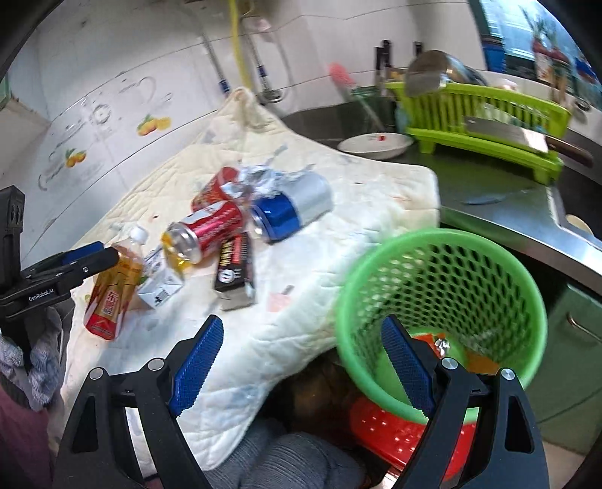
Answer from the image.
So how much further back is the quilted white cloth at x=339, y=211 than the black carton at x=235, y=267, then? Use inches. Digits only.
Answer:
2.4
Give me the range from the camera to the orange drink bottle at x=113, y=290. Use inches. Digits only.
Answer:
9.5
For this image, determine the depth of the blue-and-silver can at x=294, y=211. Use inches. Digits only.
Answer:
11.7
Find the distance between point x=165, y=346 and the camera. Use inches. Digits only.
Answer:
9.1
